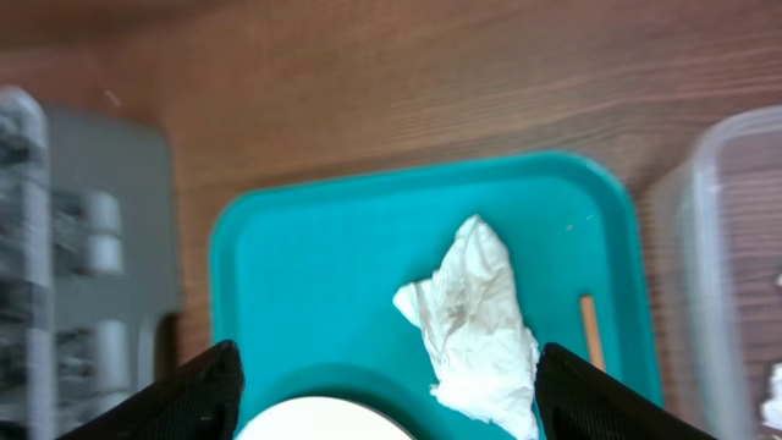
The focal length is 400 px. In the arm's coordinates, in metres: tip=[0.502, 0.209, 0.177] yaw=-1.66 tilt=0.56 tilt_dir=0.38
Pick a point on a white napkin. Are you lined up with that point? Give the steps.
White napkin: at (460, 304)
Going straight down, the gripper lands at: (458, 289)
Offset right in the picture ≈ 0.000 m
Offset up in the picture ≈ -0.010 m
Picture right, in the arm's axes = (cos(yaw), sin(yaw)) = (cos(-1.66), sin(-1.66)) = (-0.089, -0.996)
Picture up, in the arm's axes = (-sin(yaw), cos(yaw)) = (0.996, -0.089)
Move = offset right · picture right + offset up · picture up = 0.000 · (-0.089, -0.996) + (-0.010) · (0.996, -0.089) = (-0.010, 0.001) m
Target = tip + move = (0.502, 0.209) + (-0.010, 0.001) = (0.492, 0.210) m
Distance to move = √((-0.010)² + 0.001²) = 0.010 m
Lined up (within 0.02 m)? 0.010 < 0.02, so yes
